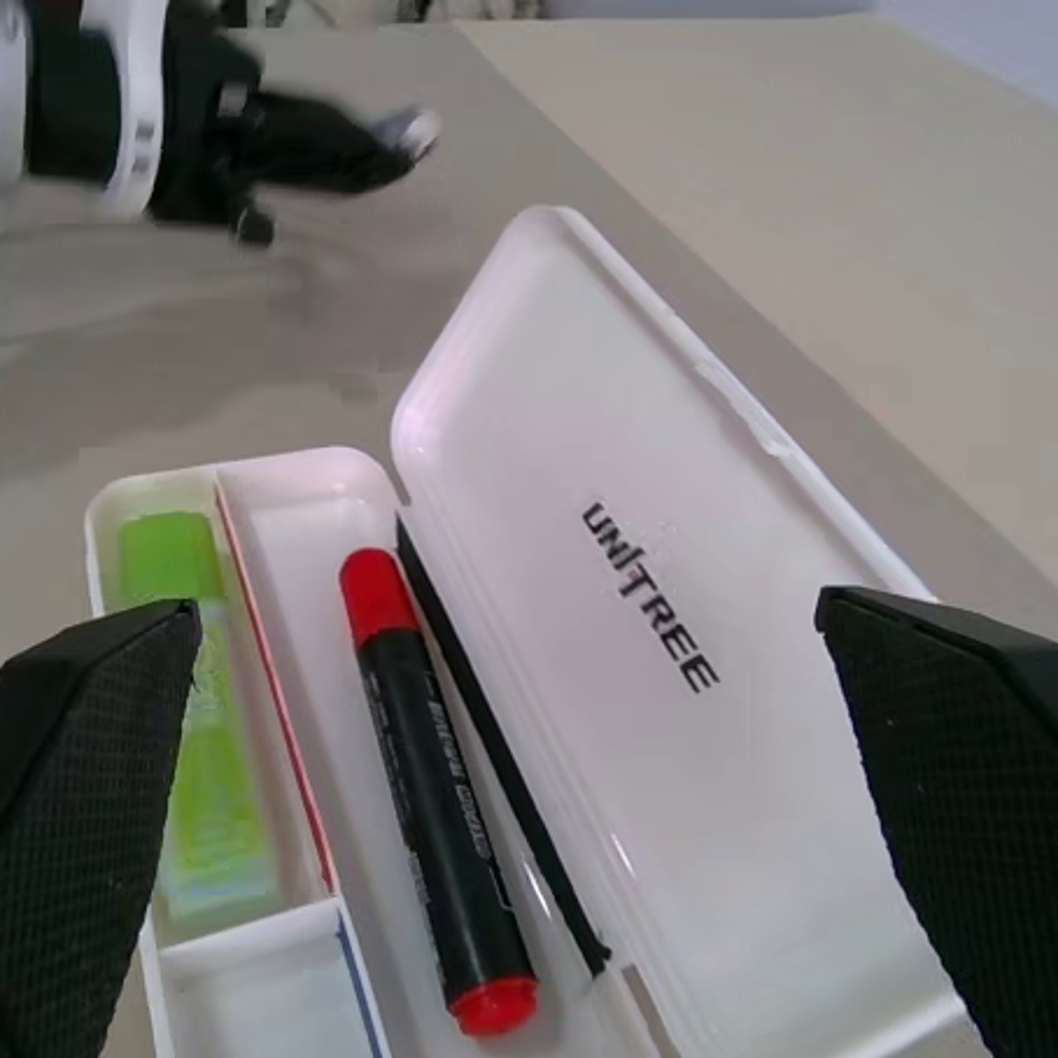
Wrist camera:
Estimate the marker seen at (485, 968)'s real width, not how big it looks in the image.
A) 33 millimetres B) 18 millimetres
B
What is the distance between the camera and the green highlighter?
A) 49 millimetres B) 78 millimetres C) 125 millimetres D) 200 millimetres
D
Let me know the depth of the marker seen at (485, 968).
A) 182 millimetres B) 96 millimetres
A
